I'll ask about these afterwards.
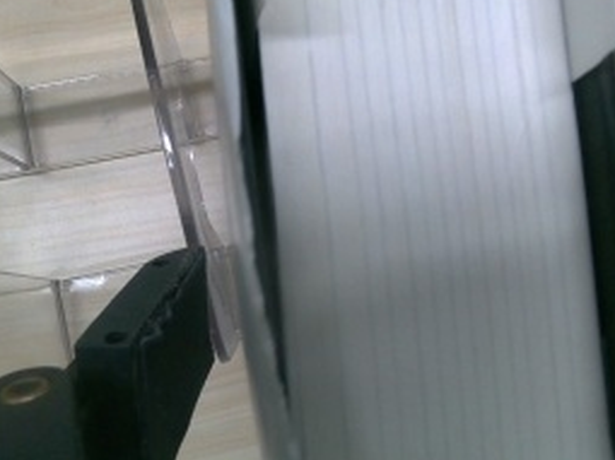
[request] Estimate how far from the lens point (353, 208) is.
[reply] 2.4 inches
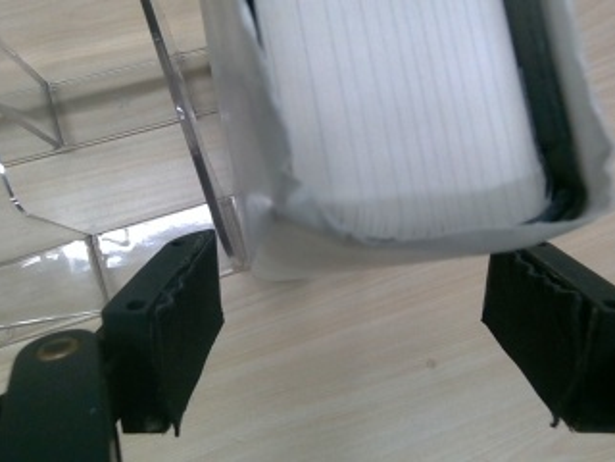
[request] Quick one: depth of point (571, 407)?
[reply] 2.8 inches
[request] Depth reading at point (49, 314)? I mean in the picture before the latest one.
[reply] 9.6 inches
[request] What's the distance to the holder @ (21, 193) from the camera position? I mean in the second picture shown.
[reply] 9.4 inches
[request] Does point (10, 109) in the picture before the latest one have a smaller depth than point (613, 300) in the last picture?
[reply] No
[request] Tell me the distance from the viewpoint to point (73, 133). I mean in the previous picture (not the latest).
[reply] 10.0 inches
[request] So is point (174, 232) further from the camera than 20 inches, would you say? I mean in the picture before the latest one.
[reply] No
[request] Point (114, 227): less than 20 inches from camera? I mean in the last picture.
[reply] Yes
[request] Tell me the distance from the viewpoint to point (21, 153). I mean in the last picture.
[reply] 9.5 inches
